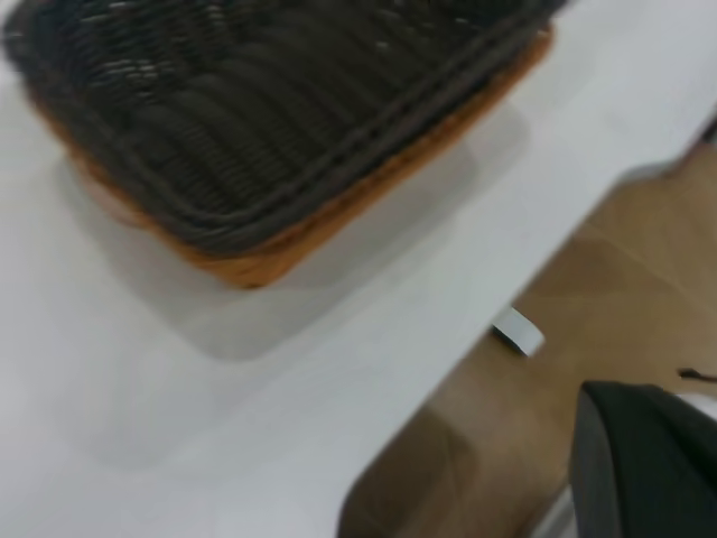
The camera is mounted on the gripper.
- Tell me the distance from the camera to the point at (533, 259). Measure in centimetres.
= 45.2
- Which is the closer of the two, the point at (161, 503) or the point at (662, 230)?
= point at (161, 503)
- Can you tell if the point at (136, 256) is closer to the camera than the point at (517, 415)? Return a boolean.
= True
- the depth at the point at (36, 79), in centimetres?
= 34.8
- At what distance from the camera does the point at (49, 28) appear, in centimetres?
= 37.4
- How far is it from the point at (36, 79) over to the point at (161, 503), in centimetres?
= 22.7
